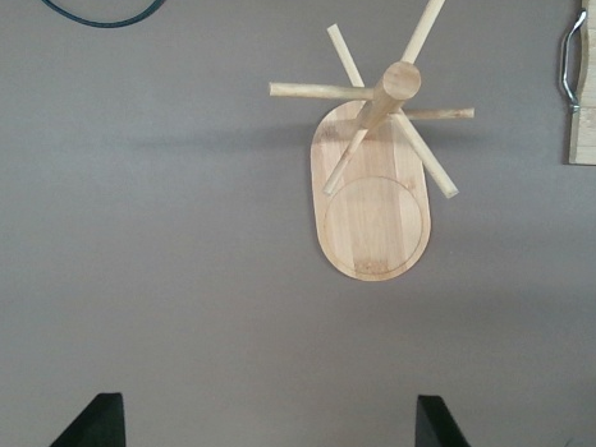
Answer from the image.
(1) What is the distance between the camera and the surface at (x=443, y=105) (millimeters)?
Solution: 597
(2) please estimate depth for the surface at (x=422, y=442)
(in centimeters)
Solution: 14.2
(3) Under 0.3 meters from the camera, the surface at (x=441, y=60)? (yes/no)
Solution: no
